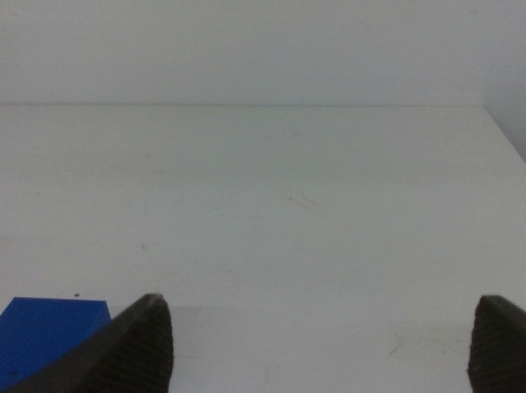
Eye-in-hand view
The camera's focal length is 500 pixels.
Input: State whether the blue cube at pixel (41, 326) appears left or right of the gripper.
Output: Left.
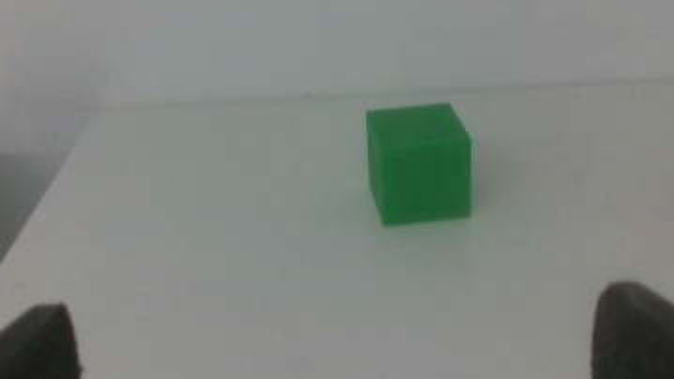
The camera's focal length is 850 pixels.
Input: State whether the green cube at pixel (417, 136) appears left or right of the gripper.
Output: Right.
